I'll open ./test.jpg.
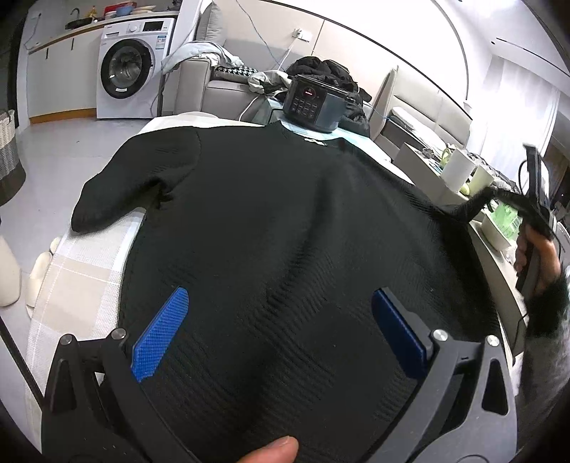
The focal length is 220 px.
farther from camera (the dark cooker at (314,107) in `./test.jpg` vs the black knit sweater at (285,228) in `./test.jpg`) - The dark cooker.
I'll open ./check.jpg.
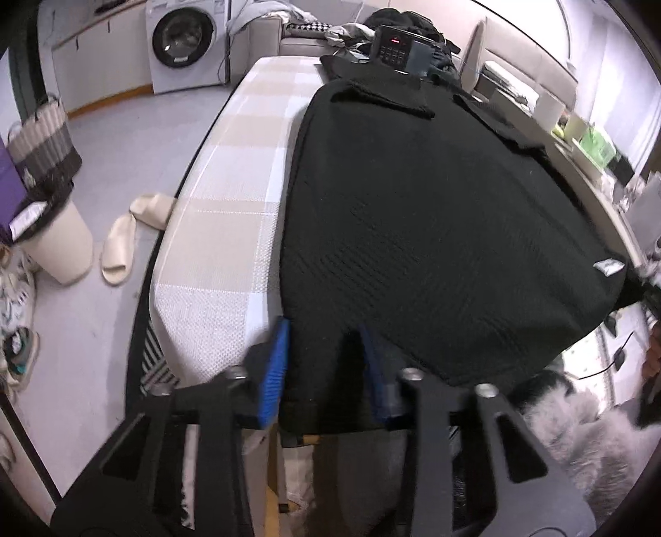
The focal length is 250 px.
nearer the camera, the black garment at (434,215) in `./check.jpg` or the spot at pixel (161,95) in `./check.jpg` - The black garment at (434,215) in `./check.jpg`.
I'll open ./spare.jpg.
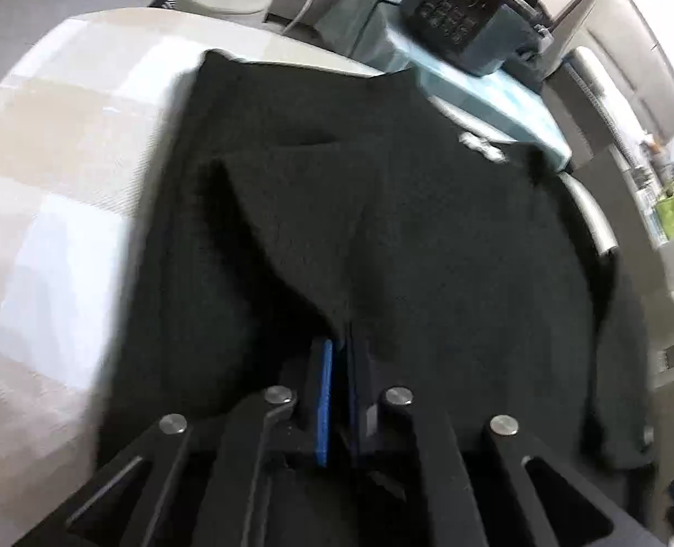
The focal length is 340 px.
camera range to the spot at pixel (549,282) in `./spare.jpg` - 9 inches.
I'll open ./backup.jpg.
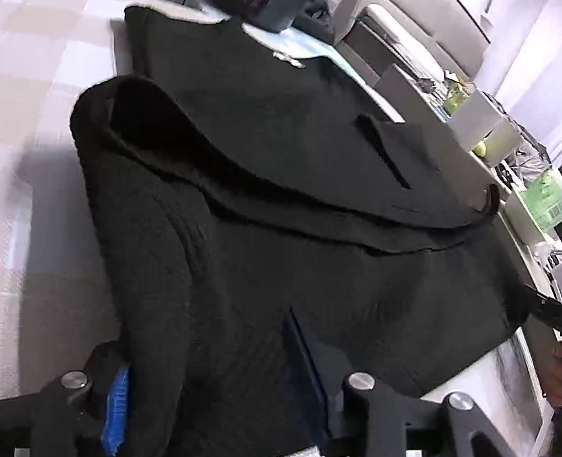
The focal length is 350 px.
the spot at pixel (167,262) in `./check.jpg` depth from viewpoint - 6 inches.
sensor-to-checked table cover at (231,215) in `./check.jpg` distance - 7 inches.
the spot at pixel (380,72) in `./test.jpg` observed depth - 75 inches.
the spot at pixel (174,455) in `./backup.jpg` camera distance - 4 inches.
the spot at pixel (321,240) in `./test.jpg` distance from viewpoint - 10 inches.
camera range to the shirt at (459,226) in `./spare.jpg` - 8 inches.
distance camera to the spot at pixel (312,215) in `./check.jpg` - 7 inches.
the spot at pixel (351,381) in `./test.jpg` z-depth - 6 inches.
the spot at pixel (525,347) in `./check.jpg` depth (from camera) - 5 inches.
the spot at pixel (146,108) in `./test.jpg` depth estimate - 54 inches.
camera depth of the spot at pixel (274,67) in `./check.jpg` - 17 inches.
